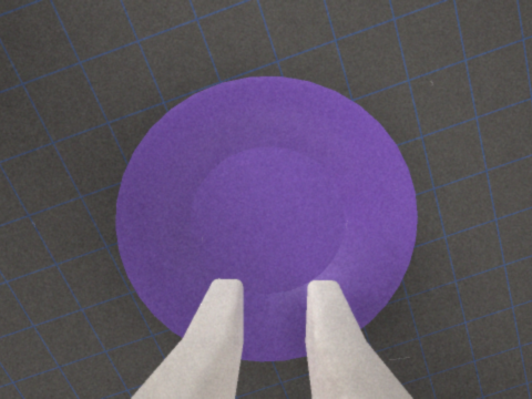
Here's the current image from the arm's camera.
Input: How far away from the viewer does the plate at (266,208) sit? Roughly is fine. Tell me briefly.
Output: Around 18 cm.
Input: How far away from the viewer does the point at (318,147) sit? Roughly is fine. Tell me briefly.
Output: Around 17 cm.
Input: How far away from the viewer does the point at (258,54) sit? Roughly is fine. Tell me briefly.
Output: Around 17 cm.
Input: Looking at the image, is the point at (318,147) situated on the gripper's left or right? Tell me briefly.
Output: Pretty sure it's right.
